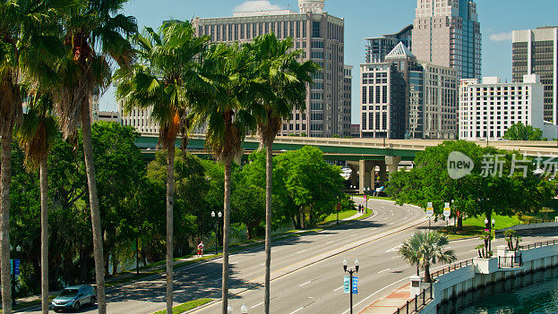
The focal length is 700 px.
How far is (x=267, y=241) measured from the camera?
3181 cm

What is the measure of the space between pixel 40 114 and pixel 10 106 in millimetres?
1570

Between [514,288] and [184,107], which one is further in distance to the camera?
[514,288]

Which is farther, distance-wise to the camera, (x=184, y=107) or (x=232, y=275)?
(x=232, y=275)

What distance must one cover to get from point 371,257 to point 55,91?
50415 mm

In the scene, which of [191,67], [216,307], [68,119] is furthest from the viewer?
[216,307]

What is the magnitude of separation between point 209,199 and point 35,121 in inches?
2203

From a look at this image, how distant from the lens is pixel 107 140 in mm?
57163

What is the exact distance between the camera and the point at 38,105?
21.4m

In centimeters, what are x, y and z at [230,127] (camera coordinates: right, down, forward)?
(-198, -121, 2856)

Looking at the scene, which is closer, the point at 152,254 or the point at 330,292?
the point at 330,292

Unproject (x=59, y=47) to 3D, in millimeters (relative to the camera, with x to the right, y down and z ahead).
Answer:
(-6060, -3017, 19360)

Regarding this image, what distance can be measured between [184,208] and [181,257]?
5267 mm

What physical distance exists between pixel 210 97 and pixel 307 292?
93.6ft

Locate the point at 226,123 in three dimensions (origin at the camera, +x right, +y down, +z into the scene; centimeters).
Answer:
(-215, -139, 2848)

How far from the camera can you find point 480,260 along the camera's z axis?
208 feet

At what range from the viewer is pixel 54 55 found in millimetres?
19187

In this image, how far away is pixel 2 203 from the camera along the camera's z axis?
67.4 feet

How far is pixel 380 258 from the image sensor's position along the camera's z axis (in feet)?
216

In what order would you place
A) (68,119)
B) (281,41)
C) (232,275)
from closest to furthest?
(68,119) < (281,41) < (232,275)

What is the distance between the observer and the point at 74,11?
66.5 ft

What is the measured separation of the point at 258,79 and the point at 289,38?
5.27 m

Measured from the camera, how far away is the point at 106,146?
56.7 m
